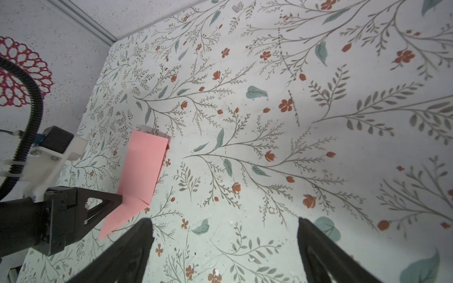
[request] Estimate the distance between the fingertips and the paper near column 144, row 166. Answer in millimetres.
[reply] ~238 mm
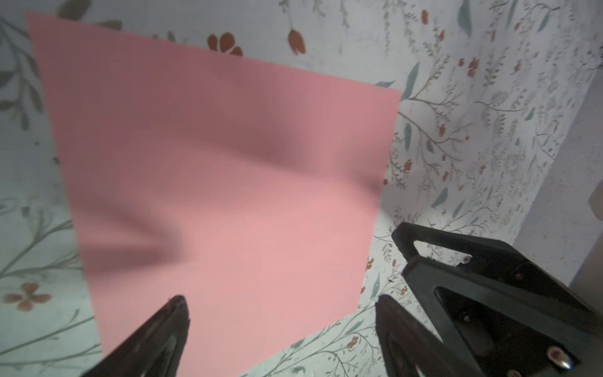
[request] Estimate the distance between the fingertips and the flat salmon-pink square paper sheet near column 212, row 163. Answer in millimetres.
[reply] ~72 mm
